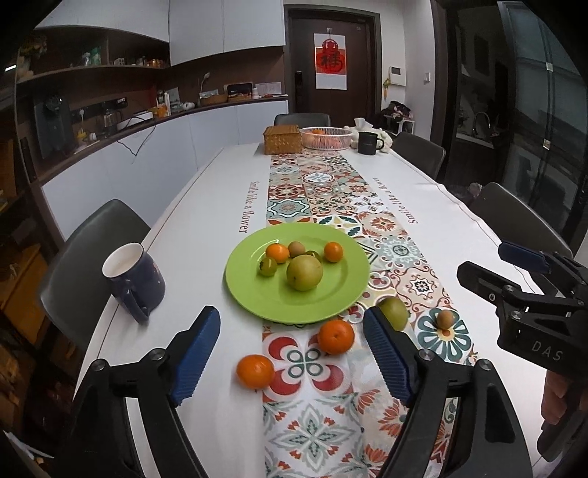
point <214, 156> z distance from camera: 99 centimetres.
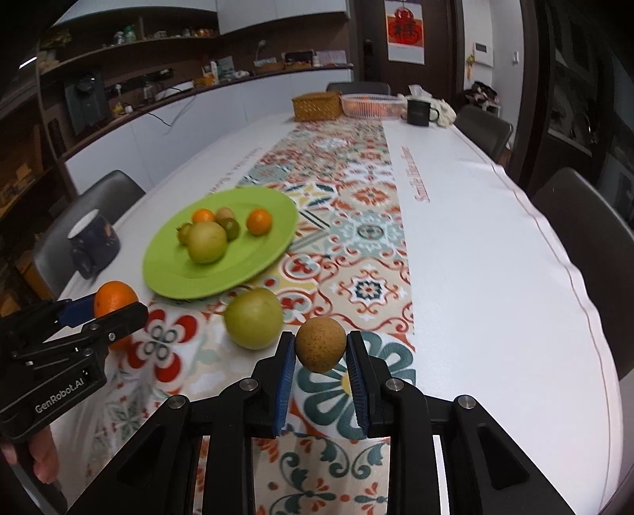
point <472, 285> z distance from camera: 22 centimetres.
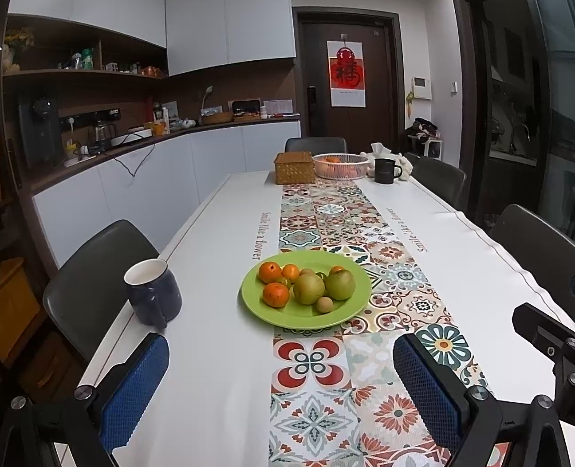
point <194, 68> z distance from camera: 179 centimetres.
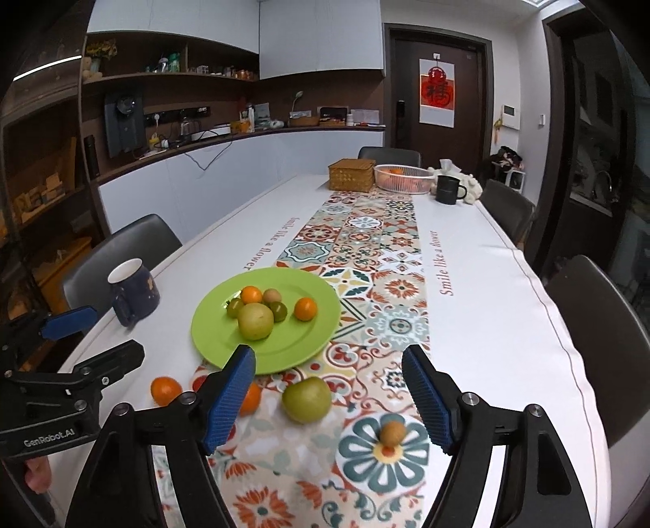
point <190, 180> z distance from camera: 110 centimetres.
